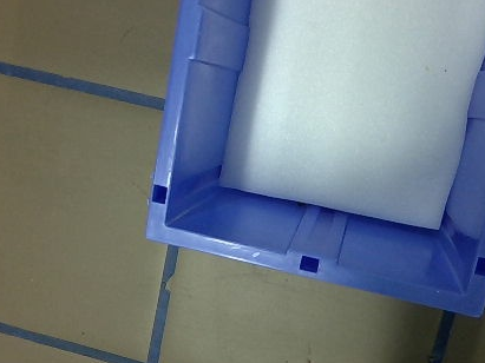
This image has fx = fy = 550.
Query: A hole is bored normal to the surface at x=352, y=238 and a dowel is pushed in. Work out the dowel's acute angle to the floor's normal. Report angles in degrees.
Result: 87
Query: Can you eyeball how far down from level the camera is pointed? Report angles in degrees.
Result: 74
